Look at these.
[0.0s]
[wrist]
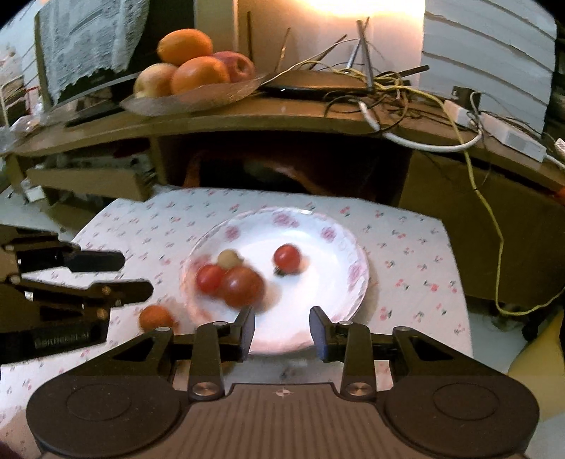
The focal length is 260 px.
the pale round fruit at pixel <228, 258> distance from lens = 10.6 inches
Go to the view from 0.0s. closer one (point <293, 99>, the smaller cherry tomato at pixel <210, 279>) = the smaller cherry tomato at pixel <210, 279>
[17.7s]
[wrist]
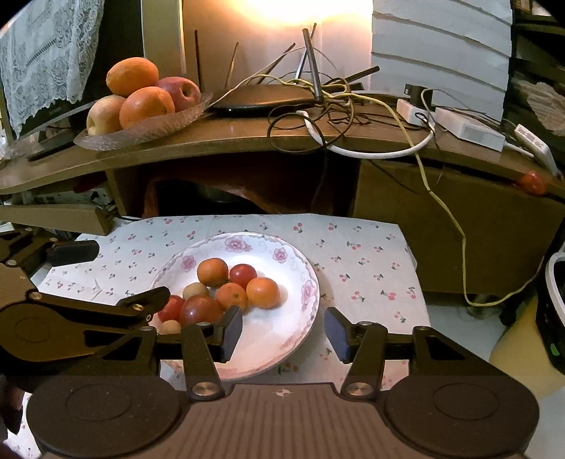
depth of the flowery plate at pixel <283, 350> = 8.4 inches
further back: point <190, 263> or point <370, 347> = point <190, 263>
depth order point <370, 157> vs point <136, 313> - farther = point <370, 157>
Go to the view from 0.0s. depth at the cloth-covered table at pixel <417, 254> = 11.6 inches
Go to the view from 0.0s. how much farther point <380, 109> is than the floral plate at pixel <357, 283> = 3.5 inches
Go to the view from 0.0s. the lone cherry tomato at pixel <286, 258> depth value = 10.5 inches
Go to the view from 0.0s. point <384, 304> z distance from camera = 9.8 inches
